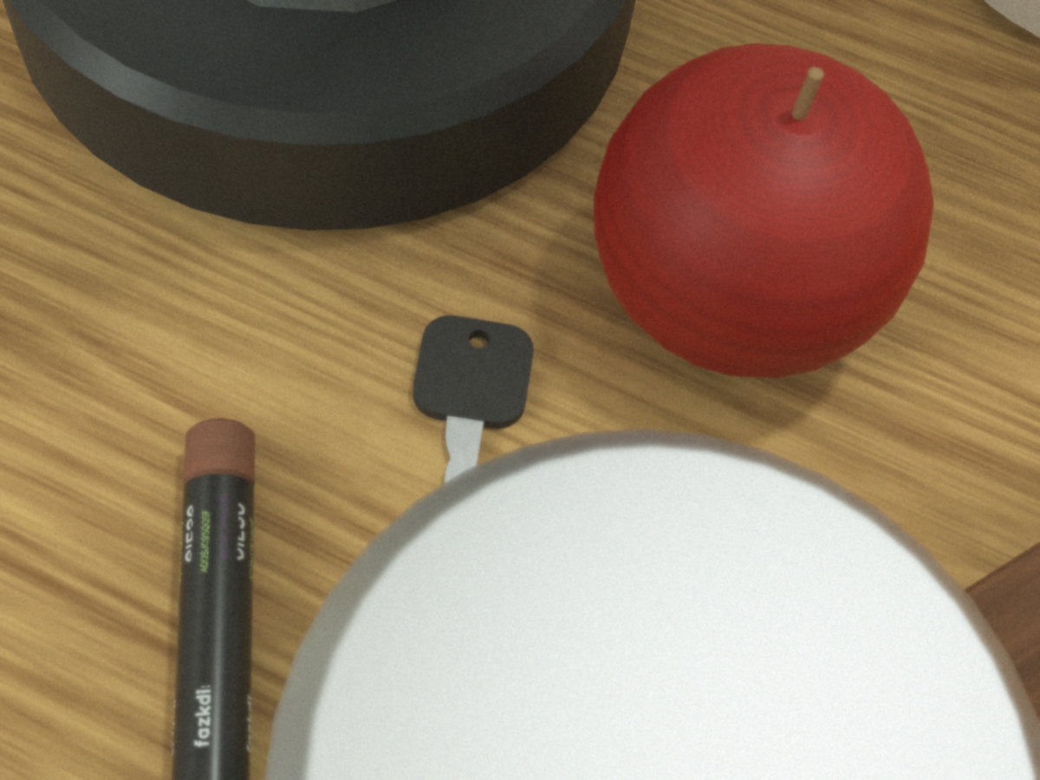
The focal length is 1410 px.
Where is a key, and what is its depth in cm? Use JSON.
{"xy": [471, 381], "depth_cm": 26.6}
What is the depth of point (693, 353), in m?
0.250
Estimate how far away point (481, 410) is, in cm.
26.3
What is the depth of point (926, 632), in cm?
13.5
